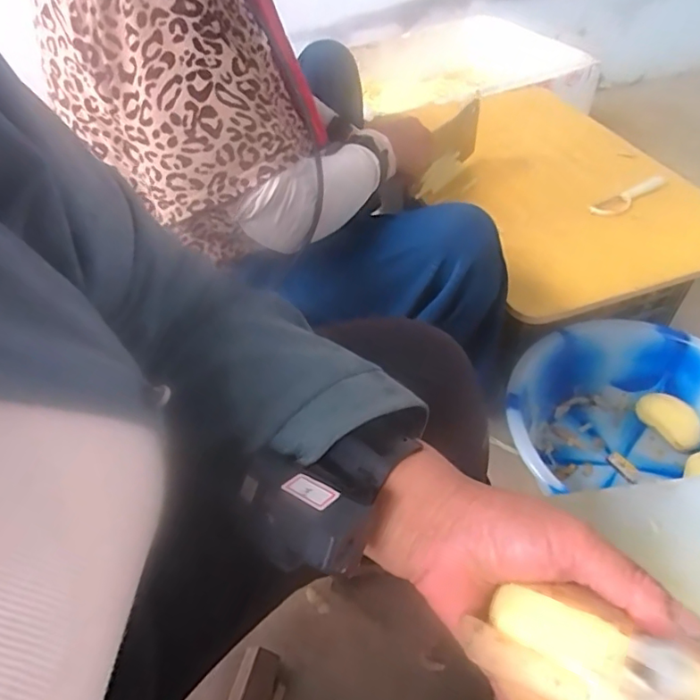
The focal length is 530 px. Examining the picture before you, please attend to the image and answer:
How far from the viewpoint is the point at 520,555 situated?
234mm

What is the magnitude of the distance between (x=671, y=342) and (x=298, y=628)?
692 millimetres

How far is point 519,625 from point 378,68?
143.5cm

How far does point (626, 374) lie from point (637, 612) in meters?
0.74

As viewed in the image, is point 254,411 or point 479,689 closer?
point 254,411

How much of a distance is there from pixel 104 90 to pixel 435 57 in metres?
1.13

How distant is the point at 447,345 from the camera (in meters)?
0.37

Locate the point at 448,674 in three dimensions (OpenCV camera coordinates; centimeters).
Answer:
(11.9, 38.6, 62.8)

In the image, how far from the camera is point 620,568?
220 millimetres

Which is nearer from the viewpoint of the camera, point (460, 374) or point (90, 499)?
point (90, 499)

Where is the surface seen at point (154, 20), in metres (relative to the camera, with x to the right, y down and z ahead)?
(-0.152, -0.257, 0.418)

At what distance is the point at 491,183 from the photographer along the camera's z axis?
854 millimetres

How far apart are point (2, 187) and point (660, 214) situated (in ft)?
2.71

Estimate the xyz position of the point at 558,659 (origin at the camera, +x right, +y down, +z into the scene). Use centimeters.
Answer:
(8.4, 12.4, 21.1)

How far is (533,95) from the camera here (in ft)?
3.48

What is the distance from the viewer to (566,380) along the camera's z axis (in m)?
0.88

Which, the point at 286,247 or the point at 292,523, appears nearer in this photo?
the point at 292,523

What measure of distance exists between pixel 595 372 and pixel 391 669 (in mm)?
558

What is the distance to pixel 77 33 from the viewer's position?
444mm

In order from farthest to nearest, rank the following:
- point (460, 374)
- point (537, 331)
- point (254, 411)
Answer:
point (537, 331), point (460, 374), point (254, 411)

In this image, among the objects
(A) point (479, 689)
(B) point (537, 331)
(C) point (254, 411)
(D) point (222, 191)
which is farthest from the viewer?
(B) point (537, 331)

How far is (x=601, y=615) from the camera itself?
0.722 feet

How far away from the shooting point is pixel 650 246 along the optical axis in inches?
28.42
